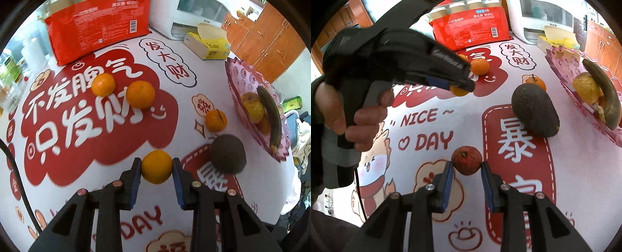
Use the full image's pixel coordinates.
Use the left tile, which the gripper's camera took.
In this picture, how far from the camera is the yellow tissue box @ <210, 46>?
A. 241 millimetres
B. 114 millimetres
A

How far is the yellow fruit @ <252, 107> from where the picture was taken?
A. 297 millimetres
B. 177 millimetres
B

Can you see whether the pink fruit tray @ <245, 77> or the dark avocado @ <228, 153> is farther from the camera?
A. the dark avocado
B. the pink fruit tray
B

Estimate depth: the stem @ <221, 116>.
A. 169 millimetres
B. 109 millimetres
A

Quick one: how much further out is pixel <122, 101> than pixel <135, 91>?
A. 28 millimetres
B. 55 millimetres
A

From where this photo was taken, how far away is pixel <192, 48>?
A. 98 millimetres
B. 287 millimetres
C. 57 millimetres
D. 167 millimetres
B

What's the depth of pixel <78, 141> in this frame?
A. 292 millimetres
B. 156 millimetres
B

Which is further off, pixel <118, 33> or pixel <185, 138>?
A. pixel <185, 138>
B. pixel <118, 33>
B

